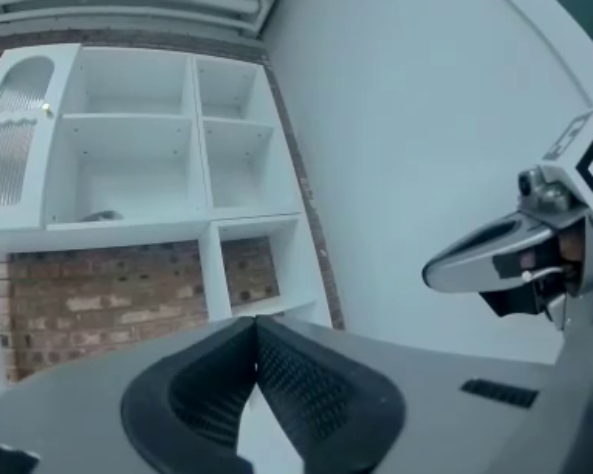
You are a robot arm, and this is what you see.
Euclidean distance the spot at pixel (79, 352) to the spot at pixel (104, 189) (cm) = 56.4
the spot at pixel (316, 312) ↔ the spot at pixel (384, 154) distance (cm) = 62.5
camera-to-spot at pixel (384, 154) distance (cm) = 85.5
